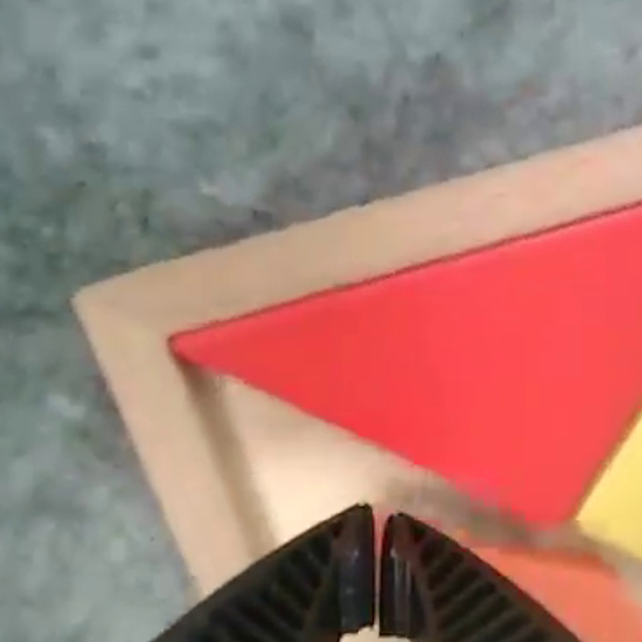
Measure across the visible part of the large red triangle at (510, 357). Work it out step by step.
Actual span ≈ 4.7 cm
Opposite edges: (481, 251), (556, 521)
Span in pixels = √((556 - 481)² + (521 - 251)²) = 280 px
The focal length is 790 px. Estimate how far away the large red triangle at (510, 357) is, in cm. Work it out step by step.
Depth = focal length × actual span / span in pixels = 790 × 4.7 / 280 = 13.3 cm
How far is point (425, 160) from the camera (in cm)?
12.2
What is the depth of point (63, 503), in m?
0.134
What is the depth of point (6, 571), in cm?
13.6
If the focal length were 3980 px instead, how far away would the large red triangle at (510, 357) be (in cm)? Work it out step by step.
Depth = focal length × actual span / span in pixels = 3980 × 4.7 / 280 = 66.8 cm
